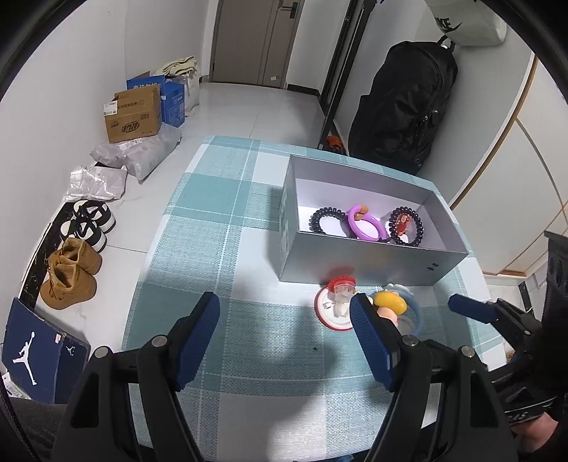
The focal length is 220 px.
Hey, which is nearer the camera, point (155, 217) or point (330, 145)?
point (155, 217)
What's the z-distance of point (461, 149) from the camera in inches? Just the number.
13.7
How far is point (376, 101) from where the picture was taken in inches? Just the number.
18.3
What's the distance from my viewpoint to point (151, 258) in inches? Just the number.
6.5
